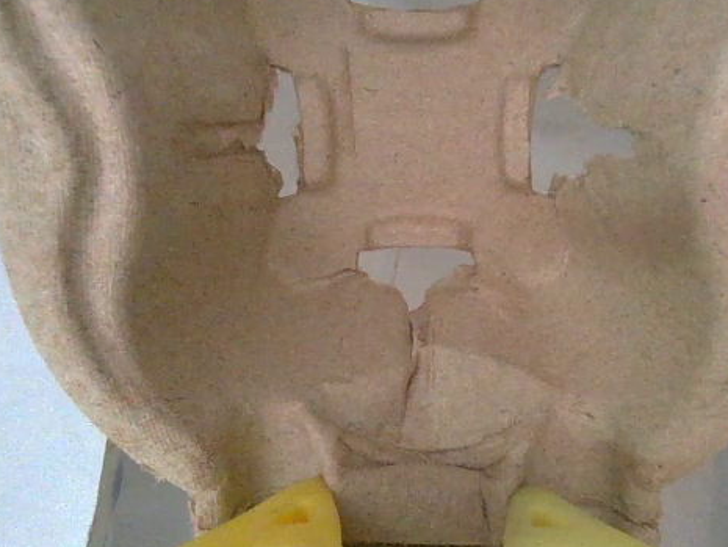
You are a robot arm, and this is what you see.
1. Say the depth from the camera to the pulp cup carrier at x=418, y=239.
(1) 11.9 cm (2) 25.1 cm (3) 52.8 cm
1
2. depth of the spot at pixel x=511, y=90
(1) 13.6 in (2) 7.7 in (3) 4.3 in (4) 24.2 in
3
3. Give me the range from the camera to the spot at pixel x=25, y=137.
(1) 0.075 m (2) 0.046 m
1
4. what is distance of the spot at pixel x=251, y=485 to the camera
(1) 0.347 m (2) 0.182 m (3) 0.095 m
3
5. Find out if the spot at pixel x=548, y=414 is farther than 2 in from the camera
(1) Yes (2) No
1
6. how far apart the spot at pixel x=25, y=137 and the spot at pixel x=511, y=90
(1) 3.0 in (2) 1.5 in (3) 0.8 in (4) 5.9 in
1
